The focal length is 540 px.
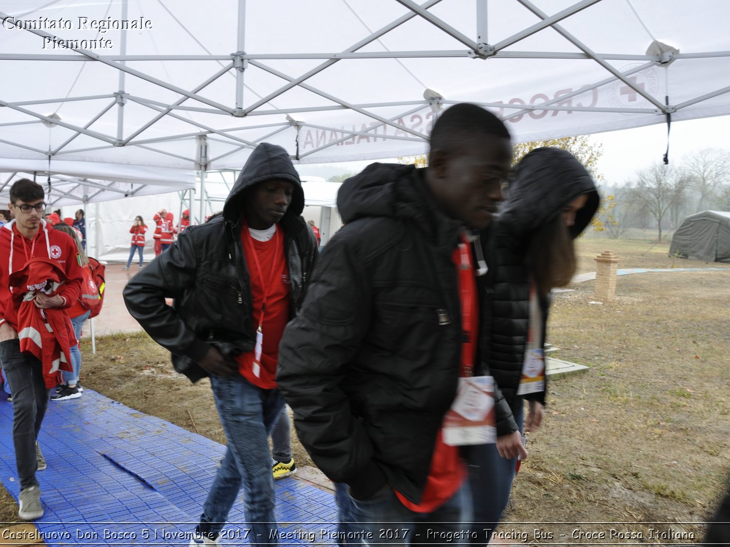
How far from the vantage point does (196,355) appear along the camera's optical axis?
8.14ft

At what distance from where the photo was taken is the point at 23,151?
8.50 m

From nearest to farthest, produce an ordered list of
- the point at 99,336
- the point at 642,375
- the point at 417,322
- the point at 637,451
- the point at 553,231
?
the point at 417,322, the point at 553,231, the point at 637,451, the point at 642,375, the point at 99,336

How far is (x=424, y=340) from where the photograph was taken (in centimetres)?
147

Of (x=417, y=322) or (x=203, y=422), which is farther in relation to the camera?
(x=203, y=422)

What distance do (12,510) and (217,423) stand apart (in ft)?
6.38

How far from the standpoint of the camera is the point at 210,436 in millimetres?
4824

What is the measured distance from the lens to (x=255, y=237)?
2.75m

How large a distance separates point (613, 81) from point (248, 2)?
151 inches

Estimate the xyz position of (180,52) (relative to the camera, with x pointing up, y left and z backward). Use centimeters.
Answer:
(273, 228, -666)

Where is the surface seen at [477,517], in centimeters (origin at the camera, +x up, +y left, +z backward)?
(-89, -41, -199)

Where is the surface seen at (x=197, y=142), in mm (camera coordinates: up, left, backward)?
(2114, 2697, -8680)

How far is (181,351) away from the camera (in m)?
2.49

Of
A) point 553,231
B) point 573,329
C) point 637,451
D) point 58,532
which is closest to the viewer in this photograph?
point 553,231

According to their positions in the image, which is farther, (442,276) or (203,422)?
(203,422)

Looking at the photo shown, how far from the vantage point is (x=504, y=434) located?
216 cm

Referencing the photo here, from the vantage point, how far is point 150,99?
7.75 m

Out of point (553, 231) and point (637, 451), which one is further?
point (637, 451)

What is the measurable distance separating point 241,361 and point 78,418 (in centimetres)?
355

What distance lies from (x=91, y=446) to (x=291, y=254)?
2.99 meters

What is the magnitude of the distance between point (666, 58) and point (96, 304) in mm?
6176

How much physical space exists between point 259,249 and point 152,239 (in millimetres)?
22755

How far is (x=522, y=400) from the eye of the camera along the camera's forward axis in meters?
2.54
